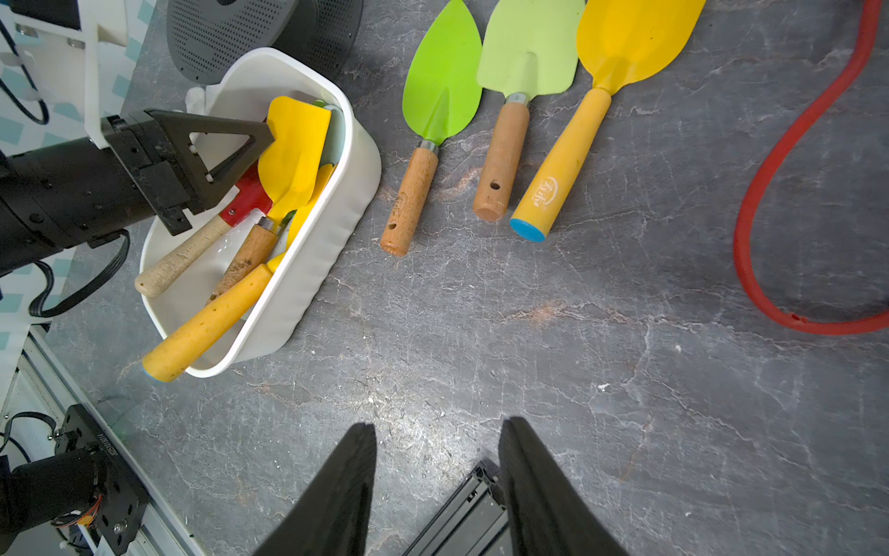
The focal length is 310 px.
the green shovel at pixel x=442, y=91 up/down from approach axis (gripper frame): Up by 10 cm.
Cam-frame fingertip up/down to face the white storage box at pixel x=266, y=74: Up.
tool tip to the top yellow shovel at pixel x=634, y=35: 26 cm.
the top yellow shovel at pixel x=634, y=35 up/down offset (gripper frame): Up by 13 cm.
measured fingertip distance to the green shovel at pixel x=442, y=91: 25 cm.
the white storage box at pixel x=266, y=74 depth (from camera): 28 cm.
